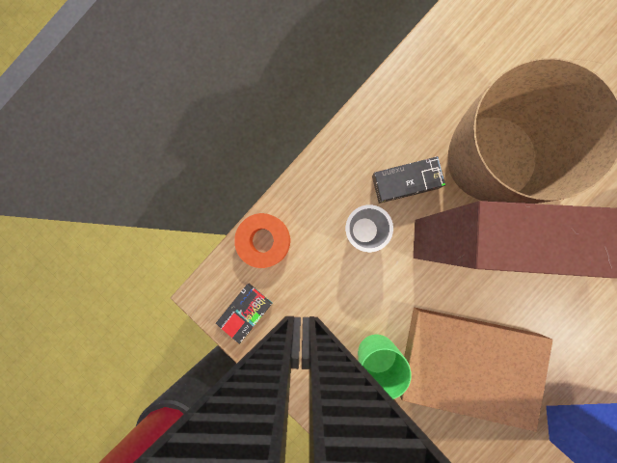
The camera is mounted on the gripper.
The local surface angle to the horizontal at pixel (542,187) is 79 deg.
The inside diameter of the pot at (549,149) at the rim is 13 cm.
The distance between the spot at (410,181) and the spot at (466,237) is 16 cm.
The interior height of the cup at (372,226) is 5 cm.
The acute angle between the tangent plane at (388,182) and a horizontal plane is 0 deg.
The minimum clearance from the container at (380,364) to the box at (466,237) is 10 cm.
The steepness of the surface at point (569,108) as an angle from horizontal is 86 deg.
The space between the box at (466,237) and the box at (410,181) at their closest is 3 cm.
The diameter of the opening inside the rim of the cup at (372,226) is 5 cm.
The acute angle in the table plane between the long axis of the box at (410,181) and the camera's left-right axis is 13 deg.
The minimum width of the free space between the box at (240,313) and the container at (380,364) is 13 cm.
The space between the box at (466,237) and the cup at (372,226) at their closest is 4 cm.
